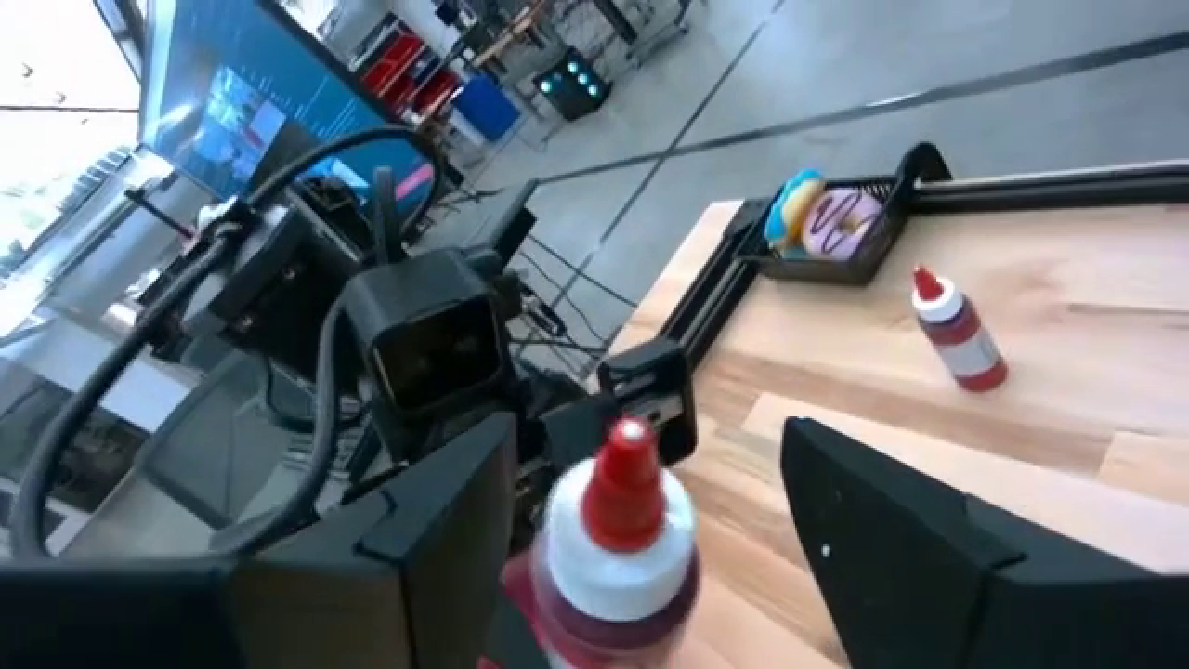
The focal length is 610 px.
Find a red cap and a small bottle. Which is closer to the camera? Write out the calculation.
Red cap: at (625, 498), depth ≈ 10.6 cm
Small bottle: at (948, 316), depth ≈ 40.2 cm
Compare the depths: 10.6 < 40.2
Answer: red cap
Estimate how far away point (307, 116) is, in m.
0.810
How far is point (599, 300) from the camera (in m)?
2.944
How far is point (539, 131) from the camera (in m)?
5.766
